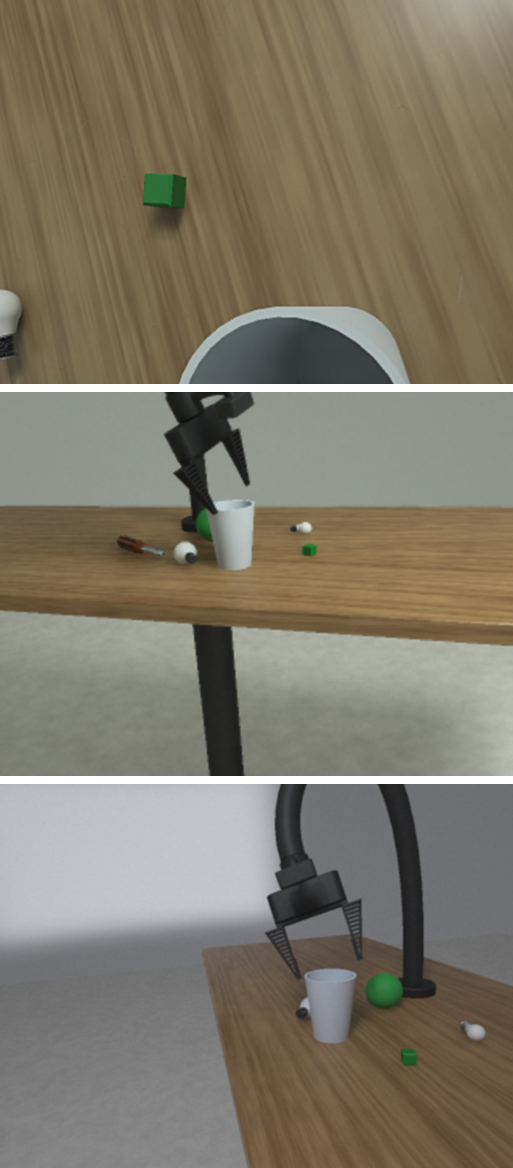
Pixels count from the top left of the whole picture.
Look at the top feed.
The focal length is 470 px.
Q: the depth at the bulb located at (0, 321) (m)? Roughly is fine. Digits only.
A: 0.28
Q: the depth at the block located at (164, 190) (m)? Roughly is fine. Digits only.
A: 0.26
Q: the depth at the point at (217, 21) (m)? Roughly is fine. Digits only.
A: 0.28
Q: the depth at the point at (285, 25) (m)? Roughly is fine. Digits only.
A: 0.26
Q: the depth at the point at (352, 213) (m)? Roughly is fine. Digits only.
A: 0.24
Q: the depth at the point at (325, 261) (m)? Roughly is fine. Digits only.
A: 0.24
